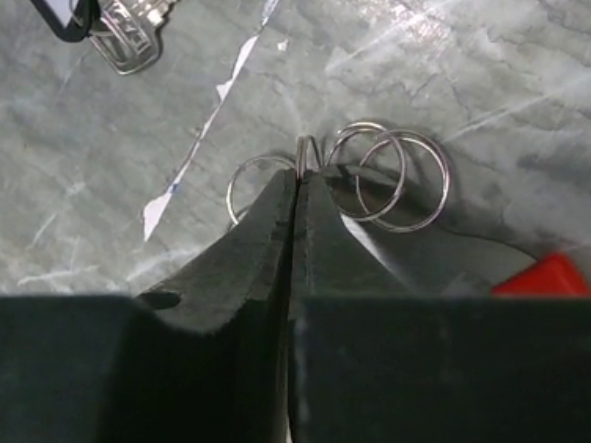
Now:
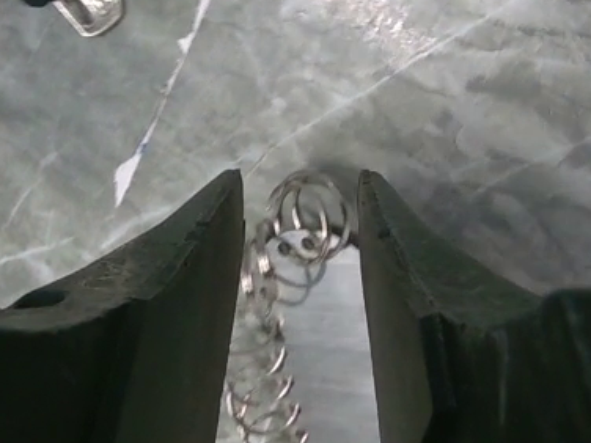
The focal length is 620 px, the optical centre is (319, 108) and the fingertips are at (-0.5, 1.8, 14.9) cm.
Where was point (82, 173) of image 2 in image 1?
[110, 205]
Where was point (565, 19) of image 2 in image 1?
out of view
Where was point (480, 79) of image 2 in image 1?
[533, 157]
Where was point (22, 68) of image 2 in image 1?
[52, 97]
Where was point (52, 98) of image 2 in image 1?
[82, 129]
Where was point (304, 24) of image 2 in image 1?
[349, 84]
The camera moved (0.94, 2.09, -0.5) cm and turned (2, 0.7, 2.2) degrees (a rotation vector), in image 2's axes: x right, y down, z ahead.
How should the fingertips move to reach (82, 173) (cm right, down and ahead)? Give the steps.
Same point in image 1: (110, 205)
Lens distortion: small
With the camera's turn undone = (110, 205) rotated by (-2, -0.7, -2.2) degrees = (105, 236)
Parallax in y = 236 - 173 = 63 px
Pixels from centre = 236 - 108 = 128 px
Depth = (focal length × move down - pixels from centre × move ahead) / parallax = (620 × 2.09 - 128 × (-0.5)) / 63 = (1295.8 - (-64)) / 63 = 1359.8 / 63 = 21.6 cm
Right of the camera = (x - centre x) × depth / focal length = (82 - 319) × 21.6 / 620 = -8.3 cm
Down from the camera = (y - centre y) × depth / focal length = (173 - 108) × 21.6 / 620 = 2.3 cm
Offset = (right, down, depth) - fingertips = (-8.3, 2.3, 21.6) - (-0.5, 1.8, 14.9) = (-7.8, 0.5, 6.7) cm
Between the fingers? no
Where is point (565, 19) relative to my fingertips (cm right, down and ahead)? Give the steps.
Same point in image 1: out of view, so can't triangulate
Depth ≈ 13.3 cm
Right of the camera = (x - centre x) × depth / focal length = (565 - 319) × 13.3 / 620 = 5.3 cm
Down from the camera = (y - centre y) × depth / focal length = (19 - 108) × 13.3 / 620 = -1.9 cm
Offset = (right, down, depth) - fingertips = (5.3, -1.9, 13.3) - (-0.5, 1.8, 14.9) = (5.8, -3.7, -1.6) cm
Between the fingers? no
